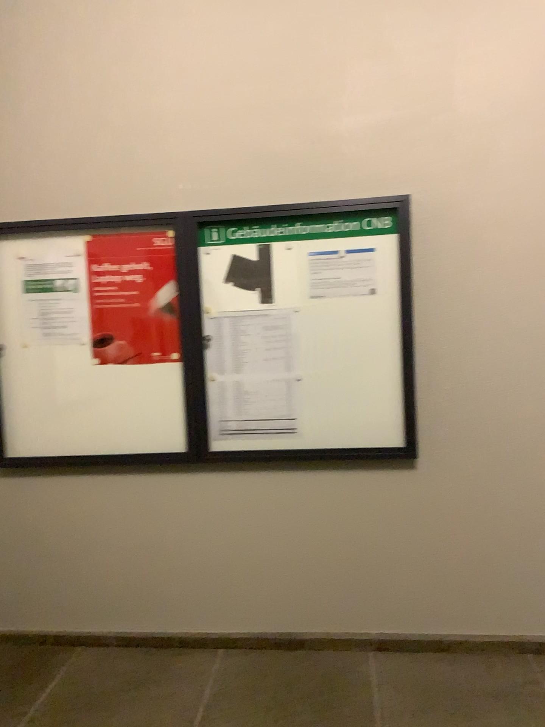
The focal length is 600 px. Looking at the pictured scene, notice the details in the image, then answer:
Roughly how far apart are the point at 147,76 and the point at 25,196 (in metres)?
0.77

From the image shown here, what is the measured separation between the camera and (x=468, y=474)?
264cm

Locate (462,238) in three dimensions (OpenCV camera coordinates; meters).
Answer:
(0.82, -0.50, 2.57)

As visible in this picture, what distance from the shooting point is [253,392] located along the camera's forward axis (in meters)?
2.70

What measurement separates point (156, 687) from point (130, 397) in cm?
122

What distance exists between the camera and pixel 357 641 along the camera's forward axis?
8.89ft

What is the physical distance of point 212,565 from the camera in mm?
2781

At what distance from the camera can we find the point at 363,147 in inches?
102

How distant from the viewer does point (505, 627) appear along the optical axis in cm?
267

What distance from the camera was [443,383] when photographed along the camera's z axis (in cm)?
262

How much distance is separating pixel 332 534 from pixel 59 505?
1.28 m

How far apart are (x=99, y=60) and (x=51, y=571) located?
7.72 ft

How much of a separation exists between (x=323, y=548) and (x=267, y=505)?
1.05 ft

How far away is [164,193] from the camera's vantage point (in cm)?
269

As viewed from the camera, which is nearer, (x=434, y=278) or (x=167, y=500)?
(x=434, y=278)

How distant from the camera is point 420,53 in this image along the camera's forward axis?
2.53 metres

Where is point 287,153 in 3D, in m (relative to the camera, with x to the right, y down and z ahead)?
(0.07, -0.88, 2.62)

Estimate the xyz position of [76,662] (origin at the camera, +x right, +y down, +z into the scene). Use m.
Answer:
(-0.87, 1.36, 2.68)

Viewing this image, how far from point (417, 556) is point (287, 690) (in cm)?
79
